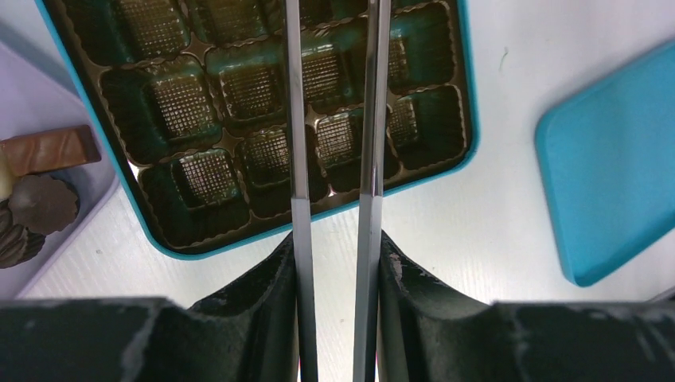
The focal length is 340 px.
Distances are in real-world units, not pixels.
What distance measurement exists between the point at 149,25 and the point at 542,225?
13.11 inches

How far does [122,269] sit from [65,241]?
35mm

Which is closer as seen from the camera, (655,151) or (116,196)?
(116,196)

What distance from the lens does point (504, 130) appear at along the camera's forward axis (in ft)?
0.892

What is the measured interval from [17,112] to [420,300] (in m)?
0.214

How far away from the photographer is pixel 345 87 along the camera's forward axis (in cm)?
21.2

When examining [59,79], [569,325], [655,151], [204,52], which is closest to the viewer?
[569,325]

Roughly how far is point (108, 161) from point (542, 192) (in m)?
0.324

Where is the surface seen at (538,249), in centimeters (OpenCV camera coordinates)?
(18.0, 5.3, 31.5)

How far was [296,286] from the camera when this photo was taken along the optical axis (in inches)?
4.37

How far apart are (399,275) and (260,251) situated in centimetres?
15.8

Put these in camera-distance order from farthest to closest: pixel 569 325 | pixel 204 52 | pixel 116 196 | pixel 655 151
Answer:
1. pixel 655 151
2. pixel 116 196
3. pixel 204 52
4. pixel 569 325

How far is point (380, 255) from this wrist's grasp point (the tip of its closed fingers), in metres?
0.042

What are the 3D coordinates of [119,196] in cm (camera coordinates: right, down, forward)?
(-12.9, 0.3, 19.7)

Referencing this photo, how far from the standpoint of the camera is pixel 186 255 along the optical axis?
6.34 inches

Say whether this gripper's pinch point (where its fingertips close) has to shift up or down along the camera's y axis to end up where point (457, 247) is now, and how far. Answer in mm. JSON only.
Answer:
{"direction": "down", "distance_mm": 27}

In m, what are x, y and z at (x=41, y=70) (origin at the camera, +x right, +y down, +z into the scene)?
(-0.149, -0.060, 0.169)

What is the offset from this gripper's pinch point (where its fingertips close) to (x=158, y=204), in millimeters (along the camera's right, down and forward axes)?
(-85, -13, 13)

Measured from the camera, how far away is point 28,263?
0.188 meters

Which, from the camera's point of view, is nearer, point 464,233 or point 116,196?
point 116,196

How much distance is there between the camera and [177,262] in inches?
8.57

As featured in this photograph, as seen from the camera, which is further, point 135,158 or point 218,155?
point 218,155

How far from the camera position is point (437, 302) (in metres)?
0.073

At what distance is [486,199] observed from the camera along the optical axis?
0.282 metres

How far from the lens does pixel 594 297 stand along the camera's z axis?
358 mm

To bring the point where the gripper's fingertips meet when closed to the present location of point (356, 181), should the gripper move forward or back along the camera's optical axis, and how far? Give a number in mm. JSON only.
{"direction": "forward", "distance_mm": 44}

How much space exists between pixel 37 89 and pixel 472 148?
0.232 m
